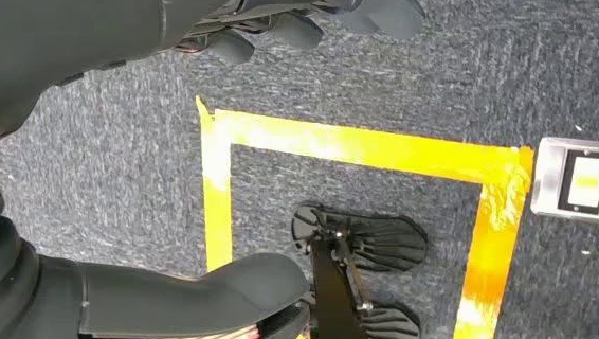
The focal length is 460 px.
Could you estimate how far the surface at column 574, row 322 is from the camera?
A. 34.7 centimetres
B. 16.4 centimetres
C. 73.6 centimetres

C. 73.6 centimetres

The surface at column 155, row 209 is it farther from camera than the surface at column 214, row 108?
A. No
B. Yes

B. Yes

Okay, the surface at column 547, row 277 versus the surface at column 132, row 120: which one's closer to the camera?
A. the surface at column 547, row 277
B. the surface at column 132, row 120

A. the surface at column 547, row 277

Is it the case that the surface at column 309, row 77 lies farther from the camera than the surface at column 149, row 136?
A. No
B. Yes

A. No

